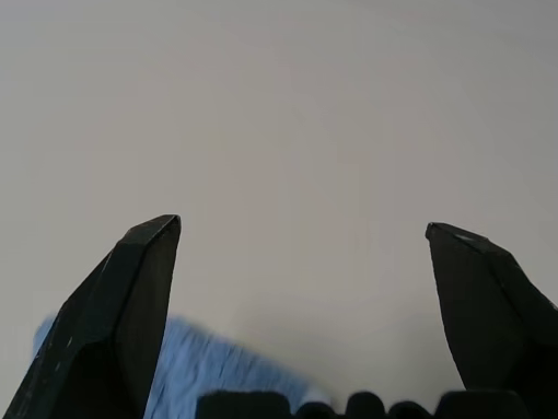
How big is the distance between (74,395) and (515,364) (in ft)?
0.253

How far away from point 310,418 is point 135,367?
0.039 meters

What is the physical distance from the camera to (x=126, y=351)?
0.257 ft

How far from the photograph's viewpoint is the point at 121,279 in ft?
0.278

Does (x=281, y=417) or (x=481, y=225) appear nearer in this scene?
(x=281, y=417)

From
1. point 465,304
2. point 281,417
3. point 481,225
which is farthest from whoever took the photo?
point 481,225

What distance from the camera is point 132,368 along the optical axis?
8.1cm

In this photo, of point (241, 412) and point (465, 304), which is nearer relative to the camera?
point (241, 412)

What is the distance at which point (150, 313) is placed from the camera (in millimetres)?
94

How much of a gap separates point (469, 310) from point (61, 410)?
0.084 metres

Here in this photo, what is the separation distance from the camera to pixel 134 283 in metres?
0.084

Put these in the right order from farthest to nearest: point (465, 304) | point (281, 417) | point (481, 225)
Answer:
point (481, 225)
point (465, 304)
point (281, 417)

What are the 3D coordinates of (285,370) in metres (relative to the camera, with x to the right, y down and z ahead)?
(0.003, 0.069, 0.186)

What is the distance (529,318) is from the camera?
0.080 metres

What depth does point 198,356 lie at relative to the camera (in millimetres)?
189

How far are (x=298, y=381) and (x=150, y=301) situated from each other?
0.109 meters

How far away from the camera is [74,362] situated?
0.068 meters

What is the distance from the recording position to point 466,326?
100 millimetres

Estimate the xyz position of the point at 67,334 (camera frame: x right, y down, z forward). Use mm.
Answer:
(-36, 21, 72)

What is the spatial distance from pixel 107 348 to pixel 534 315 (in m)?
0.077

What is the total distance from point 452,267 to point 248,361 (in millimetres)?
110

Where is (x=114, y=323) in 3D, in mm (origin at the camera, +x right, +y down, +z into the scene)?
(-29, 20, 74)
